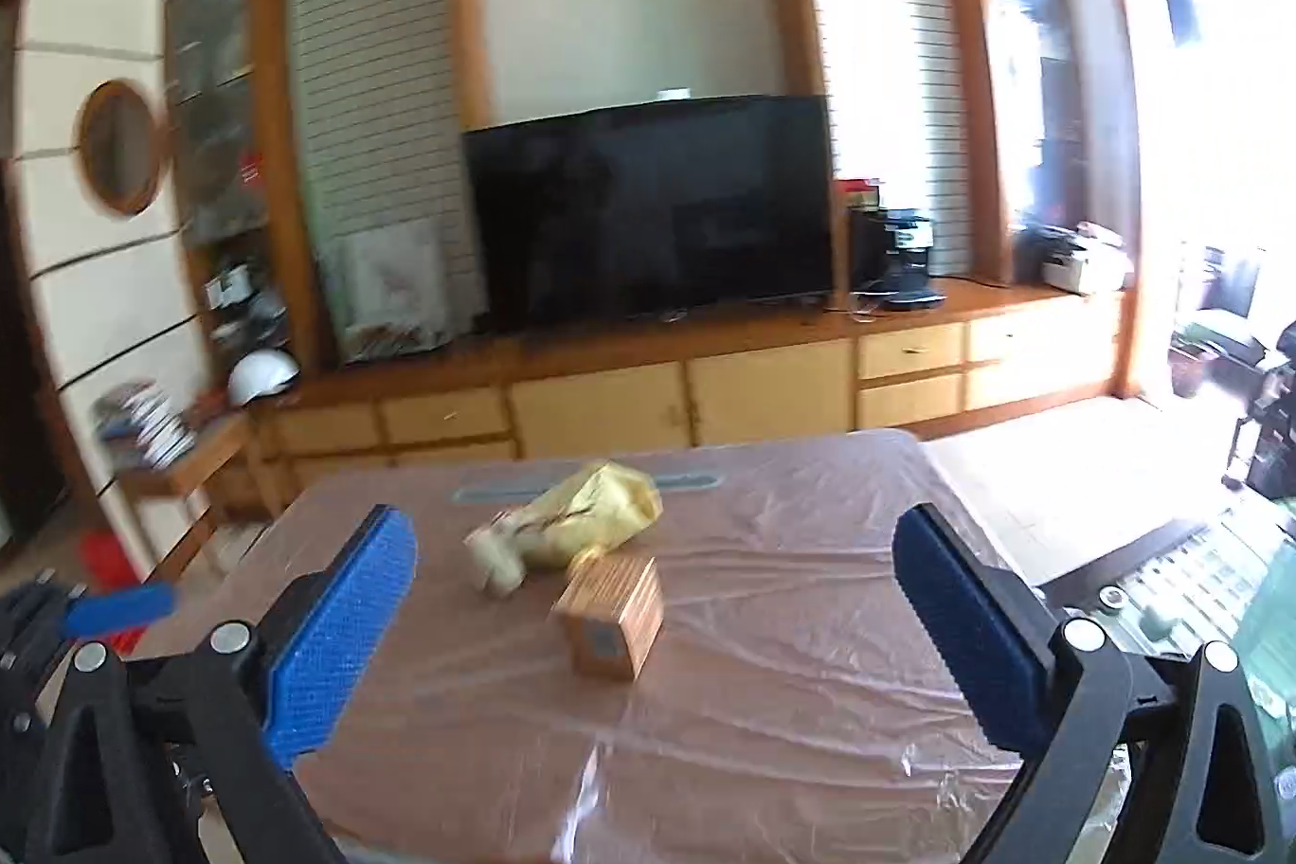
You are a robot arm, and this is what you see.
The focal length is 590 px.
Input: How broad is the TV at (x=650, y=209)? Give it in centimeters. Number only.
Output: 73.6
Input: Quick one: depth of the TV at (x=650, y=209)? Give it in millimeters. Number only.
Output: 1871
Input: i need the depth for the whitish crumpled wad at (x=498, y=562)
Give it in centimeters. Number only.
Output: 40.5
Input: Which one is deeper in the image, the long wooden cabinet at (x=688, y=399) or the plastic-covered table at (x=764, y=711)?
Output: long wooden cabinet
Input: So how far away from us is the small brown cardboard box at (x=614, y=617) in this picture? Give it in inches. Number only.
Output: 12.5
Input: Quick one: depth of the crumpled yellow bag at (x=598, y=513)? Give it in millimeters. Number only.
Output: 438
